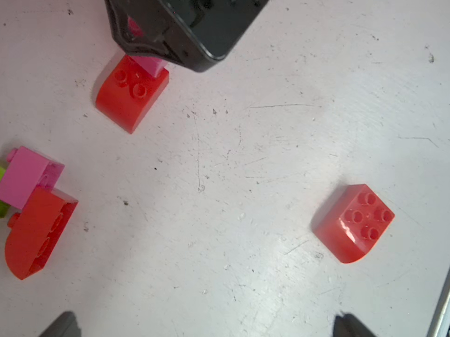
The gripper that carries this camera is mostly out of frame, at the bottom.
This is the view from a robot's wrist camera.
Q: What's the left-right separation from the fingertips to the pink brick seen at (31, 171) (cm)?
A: 10.2 cm to the left
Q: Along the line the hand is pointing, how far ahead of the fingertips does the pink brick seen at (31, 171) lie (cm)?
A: 10.1 cm
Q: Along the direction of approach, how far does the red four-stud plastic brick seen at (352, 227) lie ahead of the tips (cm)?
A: 11.4 cm
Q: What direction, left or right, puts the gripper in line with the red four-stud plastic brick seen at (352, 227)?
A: right
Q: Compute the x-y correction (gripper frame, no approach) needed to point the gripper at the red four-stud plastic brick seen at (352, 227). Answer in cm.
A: 10.7 cm to the right, 5.6 cm down
